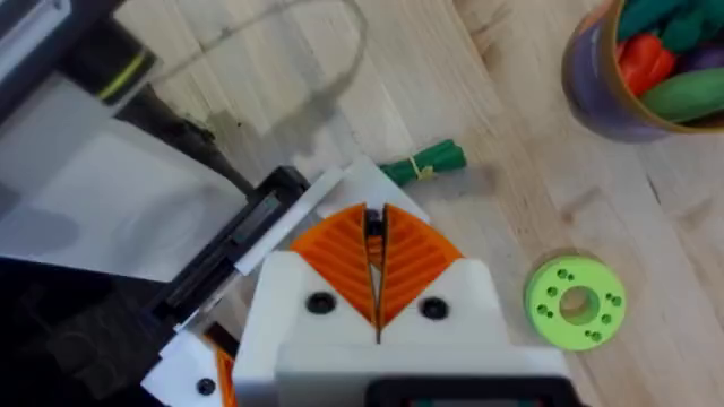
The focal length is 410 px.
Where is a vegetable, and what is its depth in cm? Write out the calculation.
Location: (647, 62)
Edges: (626, 44), (660, 82)
Size in pixels = √((660 − 626)² + (82 − 44)²) = 51 px
Real size ≈ 4.2 cm
Distance = focal length × real size ÷ size in pixels = 410 × 4.2 ÷ 51 = 33.8 cm
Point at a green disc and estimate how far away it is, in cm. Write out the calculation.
Location: (577, 328)
Edges: (525, 302), (625, 302)
Size in pixels = 625 − 525 = 100 px
Real size ≈ 9.2 cm
Distance = focal length × real size ÷ size in pixels = 410 × 9.2 ÷ 100 = 37.7 cm
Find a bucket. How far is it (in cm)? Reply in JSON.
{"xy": [609, 111], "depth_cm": 32.9}
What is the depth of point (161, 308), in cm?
20.4
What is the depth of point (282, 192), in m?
0.20
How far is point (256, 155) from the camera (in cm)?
39.5
